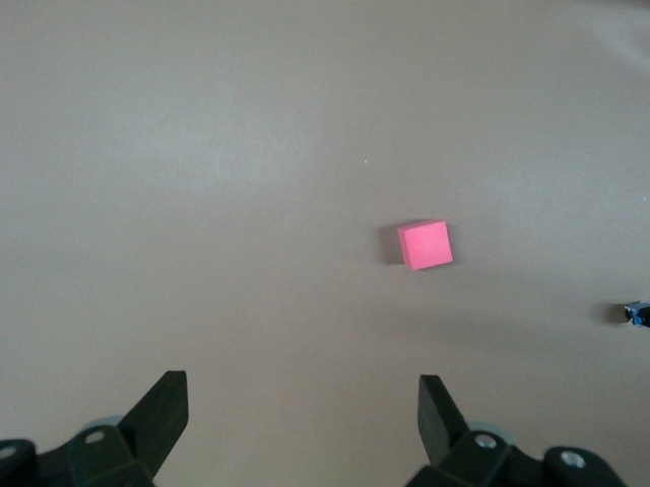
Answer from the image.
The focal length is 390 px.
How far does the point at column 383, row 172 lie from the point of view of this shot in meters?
Approx. 0.606 metres

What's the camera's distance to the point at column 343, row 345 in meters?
Approx. 0.639 metres

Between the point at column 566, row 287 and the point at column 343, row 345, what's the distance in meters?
Approx. 0.366 metres

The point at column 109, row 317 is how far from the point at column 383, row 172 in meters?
Approx. 0.502 metres

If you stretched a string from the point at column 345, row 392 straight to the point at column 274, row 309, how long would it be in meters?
Approx. 0.180 metres

